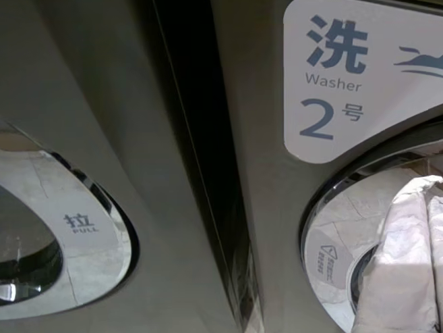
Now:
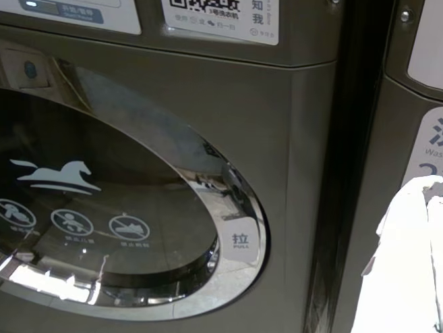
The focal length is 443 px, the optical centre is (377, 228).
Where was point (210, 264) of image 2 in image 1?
[58, 252]
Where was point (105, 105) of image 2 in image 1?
out of view
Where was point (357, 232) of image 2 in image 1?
[249, 200]
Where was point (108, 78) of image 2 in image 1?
out of view
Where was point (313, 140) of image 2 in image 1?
[123, 70]
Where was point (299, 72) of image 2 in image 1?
out of view
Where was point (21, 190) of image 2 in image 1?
out of view
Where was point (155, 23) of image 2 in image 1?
out of view
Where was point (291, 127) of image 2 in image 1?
[63, 48]
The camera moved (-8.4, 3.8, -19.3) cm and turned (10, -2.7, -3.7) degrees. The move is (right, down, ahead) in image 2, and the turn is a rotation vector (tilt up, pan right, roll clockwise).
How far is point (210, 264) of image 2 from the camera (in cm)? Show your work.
In image 1: (58, 252)
Lens distortion: small
Corrected for the turn = (58, 252) rotated by (-10, 2.7, 3.7) degrees = (79, 309)
Shift in x = 79 - 210 = -131 px
Pixels from centre = 79 - 377 = -298 px
Depth = (focal length · move right - pixels from centre · move ahead) / shift = (443 · (-8.4) - (-298) · (-19.3)) / (-131) = (-3721.2 - 5751.4) / (-131) = -9472.6 / (-131) = 72.3 cm
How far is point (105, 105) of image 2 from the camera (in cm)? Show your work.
In image 1: out of view, so can't triangulate
Depth by eye ≈ 47.4 cm
